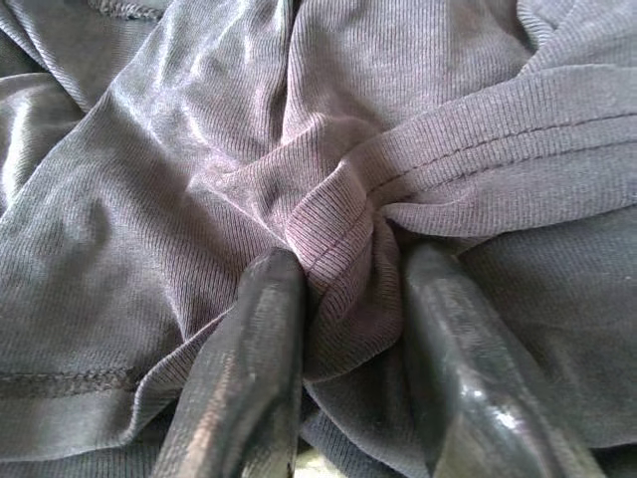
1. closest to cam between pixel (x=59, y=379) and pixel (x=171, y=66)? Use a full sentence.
Of pixel (x=171, y=66) and pixel (x=59, y=379), the one nearer the lens is pixel (x=59, y=379).
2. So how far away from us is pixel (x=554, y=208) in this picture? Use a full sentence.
In this image, the depth of pixel (x=554, y=208) is roughly 7.8 cm.
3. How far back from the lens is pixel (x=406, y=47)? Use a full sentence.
Pixel (x=406, y=47) is at a depth of 10.9 cm.
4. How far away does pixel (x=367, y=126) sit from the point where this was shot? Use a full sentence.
In this image, the depth of pixel (x=367, y=126) is roughly 10.3 cm.
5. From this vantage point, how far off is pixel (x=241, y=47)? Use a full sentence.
The range from the camera to pixel (x=241, y=47) is 11.7 cm.
